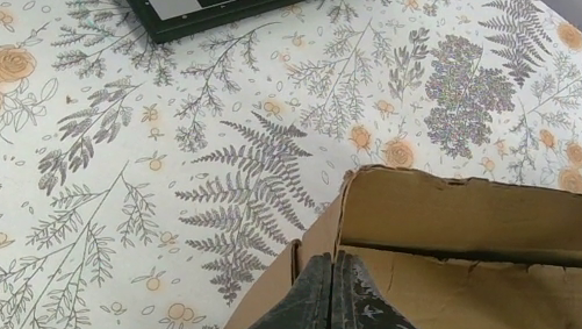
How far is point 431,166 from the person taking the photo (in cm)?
44.8

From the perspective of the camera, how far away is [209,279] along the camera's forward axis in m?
0.35

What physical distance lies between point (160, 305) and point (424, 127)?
281 mm

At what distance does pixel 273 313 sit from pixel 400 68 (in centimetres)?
42.9

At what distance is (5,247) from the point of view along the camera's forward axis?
1.080ft

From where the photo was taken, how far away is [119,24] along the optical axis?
1.389ft

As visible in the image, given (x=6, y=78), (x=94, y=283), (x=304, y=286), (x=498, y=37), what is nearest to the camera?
(x=304, y=286)

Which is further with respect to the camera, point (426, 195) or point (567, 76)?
point (567, 76)

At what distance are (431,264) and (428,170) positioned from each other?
0.897ft

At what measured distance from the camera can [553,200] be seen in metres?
0.17

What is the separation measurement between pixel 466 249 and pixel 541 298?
0.05 m

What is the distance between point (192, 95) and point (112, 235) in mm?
128

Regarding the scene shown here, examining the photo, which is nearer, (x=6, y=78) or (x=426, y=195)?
(x=426, y=195)

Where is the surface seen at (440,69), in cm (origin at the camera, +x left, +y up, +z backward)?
(-15.5, 9.7, -50.7)

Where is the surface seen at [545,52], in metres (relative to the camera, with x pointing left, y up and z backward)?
(-0.300, 0.132, -0.568)

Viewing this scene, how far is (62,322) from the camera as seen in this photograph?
0.32 m

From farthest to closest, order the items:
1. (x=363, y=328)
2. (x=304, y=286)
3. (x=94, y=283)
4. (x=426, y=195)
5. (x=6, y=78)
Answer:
1. (x=6, y=78)
2. (x=94, y=283)
3. (x=426, y=195)
4. (x=304, y=286)
5. (x=363, y=328)

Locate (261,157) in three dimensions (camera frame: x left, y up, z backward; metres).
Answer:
(0.022, 0.005, -0.405)

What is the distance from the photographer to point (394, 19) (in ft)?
1.70

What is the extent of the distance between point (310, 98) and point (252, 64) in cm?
5.7

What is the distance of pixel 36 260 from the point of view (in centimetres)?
33.0

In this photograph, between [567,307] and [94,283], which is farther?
[94,283]

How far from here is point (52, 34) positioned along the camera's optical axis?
0.40 meters
